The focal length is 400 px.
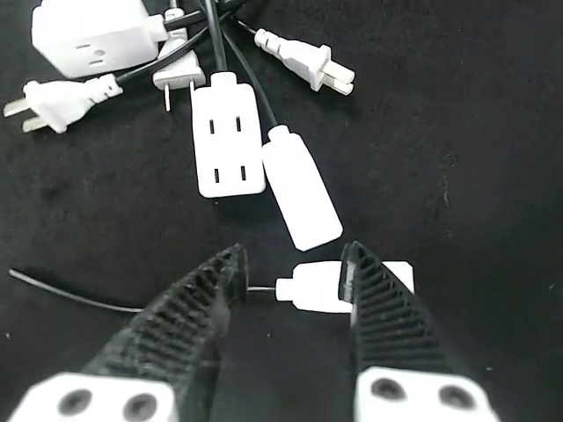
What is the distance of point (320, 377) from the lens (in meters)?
0.184

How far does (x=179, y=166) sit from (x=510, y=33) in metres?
0.176

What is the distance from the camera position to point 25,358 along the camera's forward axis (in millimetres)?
188

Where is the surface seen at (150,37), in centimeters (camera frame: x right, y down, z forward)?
(-5.8, -7.7, 18.5)

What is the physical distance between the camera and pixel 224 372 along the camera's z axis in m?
0.185

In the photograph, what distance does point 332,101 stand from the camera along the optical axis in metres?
0.197

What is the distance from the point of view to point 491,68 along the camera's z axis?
197 mm

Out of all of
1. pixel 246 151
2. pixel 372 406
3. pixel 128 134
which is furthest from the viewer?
pixel 128 134

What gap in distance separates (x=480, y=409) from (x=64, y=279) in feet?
0.596

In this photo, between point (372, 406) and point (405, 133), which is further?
point (405, 133)

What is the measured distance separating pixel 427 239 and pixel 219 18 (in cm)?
14.4

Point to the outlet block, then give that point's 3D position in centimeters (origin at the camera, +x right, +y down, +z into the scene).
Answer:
(227, 146), at (-2.1, -2.6, 17.5)

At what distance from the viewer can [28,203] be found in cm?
19.5

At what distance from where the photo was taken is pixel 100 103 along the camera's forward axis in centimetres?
19.9

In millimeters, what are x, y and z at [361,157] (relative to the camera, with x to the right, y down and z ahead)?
(41, -23, 194)

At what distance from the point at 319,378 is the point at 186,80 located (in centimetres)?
15.3

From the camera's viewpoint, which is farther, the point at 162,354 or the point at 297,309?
the point at 297,309

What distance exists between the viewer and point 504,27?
0.651 feet
